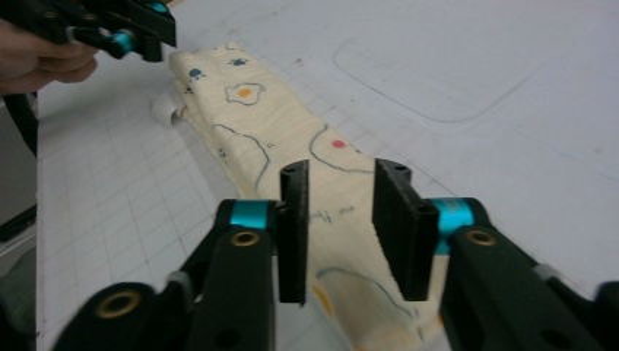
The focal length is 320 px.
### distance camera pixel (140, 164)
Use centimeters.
26.1 cm.

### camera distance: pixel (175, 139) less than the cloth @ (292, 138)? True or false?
False.

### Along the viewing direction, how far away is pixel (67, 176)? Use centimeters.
27.9 cm.

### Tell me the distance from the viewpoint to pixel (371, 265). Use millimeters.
142 mm.

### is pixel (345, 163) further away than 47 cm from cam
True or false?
False.

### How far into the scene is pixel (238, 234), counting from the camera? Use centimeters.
6.8 cm.

